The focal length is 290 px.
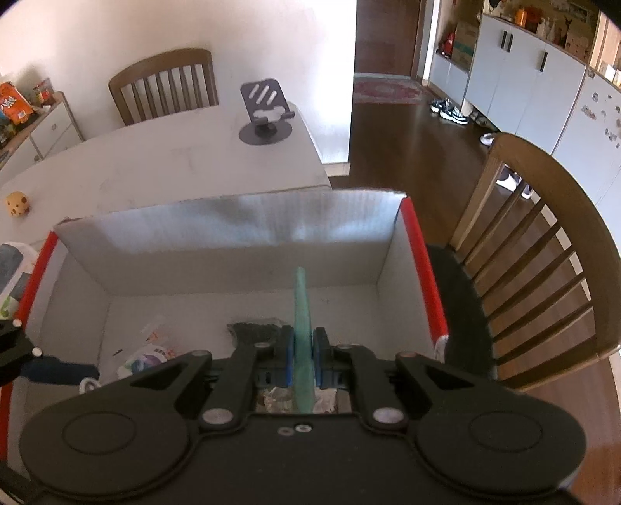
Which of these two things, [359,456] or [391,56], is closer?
[359,456]

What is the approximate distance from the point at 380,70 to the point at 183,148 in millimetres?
2750

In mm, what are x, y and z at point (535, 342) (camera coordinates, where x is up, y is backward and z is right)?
(-145, -403, 436)

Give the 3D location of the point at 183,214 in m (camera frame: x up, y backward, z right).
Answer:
(0.034, -0.181, -0.080)

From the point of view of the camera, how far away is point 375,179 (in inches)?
58.54

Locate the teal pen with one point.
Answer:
(301, 311)

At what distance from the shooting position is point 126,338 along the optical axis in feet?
0.770

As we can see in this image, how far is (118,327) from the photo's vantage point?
240mm

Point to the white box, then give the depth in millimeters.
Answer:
(233, 222), 190 millimeters

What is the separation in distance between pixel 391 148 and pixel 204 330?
1731 millimetres

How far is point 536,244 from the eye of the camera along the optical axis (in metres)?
0.427

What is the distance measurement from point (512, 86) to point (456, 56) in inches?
28.80

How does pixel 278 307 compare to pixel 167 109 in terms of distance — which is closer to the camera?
pixel 278 307

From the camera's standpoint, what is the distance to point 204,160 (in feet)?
1.258

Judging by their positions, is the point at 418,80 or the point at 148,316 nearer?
the point at 148,316

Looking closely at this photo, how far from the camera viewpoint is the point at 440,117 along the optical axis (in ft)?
6.333

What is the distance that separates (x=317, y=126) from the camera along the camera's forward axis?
4.061 feet

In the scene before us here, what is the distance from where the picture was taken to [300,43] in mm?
891

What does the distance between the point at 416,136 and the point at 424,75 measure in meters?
1.159
